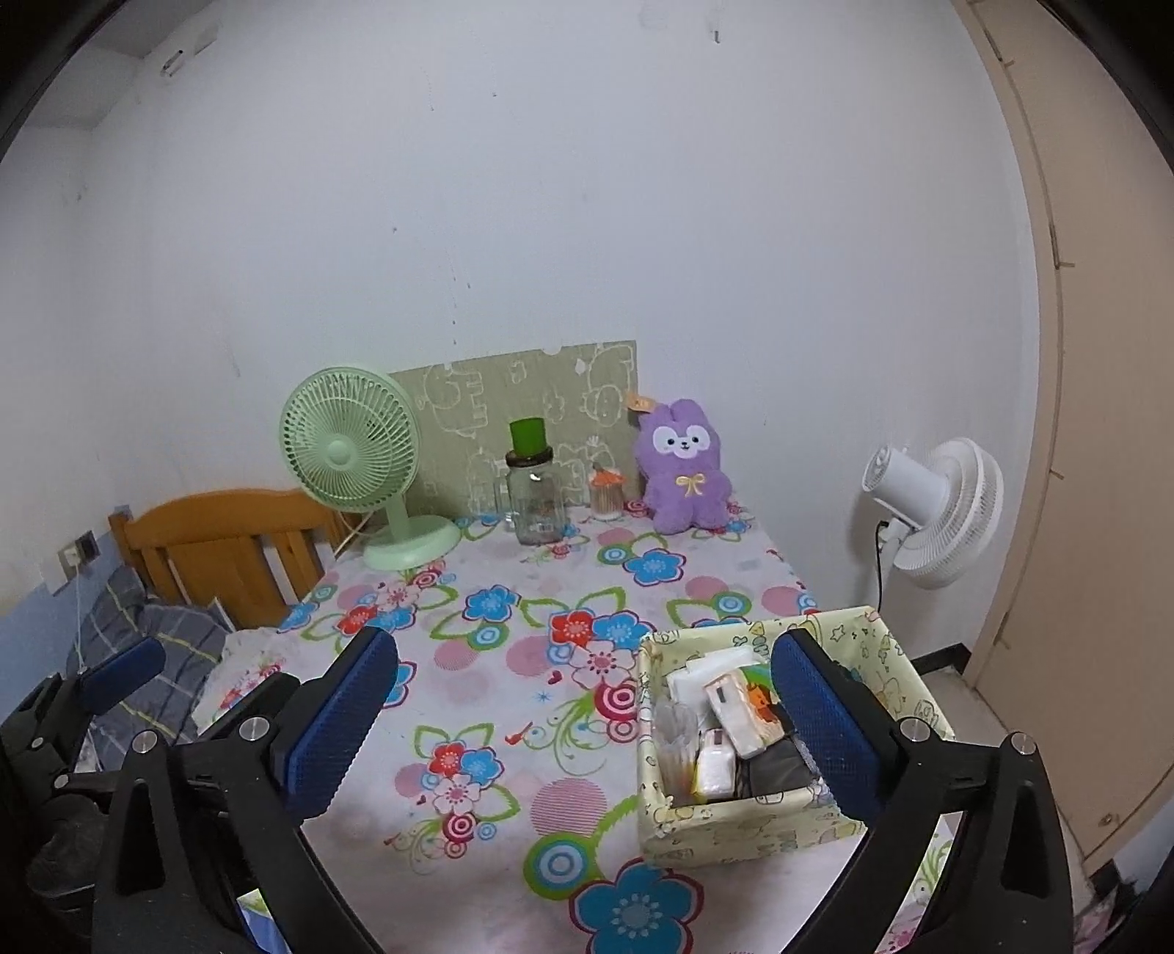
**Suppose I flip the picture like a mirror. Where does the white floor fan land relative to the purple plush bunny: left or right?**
left

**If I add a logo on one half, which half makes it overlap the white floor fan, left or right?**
right

